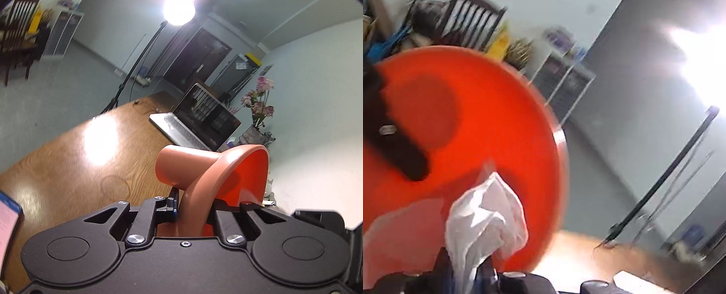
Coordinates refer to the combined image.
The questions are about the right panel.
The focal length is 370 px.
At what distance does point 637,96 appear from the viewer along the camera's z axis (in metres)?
4.235

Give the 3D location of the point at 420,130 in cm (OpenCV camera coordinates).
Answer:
(-6.5, -0.9, 18.9)

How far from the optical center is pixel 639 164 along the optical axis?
3982 millimetres

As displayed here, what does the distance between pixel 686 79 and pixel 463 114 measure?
399.5 cm

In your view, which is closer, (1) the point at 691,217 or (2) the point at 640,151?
(1) the point at 691,217

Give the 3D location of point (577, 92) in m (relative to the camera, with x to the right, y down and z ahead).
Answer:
(0.302, -0.486, 3.293)

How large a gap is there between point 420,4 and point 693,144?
2156 mm

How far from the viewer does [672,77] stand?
3935 mm

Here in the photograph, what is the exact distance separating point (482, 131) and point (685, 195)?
3.553m

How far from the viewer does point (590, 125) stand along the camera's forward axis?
467.8 centimetres

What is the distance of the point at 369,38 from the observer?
86.42 inches

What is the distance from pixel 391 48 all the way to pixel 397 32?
162 mm

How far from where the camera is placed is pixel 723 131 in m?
3.296

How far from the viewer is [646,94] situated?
4.141 m

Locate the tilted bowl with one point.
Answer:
[498,114]

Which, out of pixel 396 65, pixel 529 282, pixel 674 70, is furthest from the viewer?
pixel 674 70

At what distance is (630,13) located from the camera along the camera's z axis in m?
3.992

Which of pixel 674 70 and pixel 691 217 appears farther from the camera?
pixel 674 70
